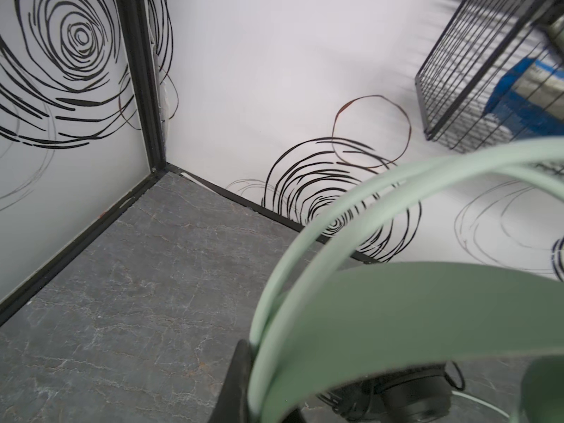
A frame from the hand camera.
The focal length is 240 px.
[INFO] camera range to the point at (40, 277): 34.7 cm
[INFO] measured depth of the point at (113, 224): 40.5 cm
[INFO] the point at (499, 209) camera depth: 41.7 cm
[INFO] depth to the point at (394, 25): 31.3 cm
[INFO] deeper of the point at (393, 251) and the point at (93, 209): the point at (393, 251)
[INFO] the point at (29, 82) distance from lens: 27.2 cm
[INFO] distance the point at (113, 224) to the point at (393, 251): 56.2 cm
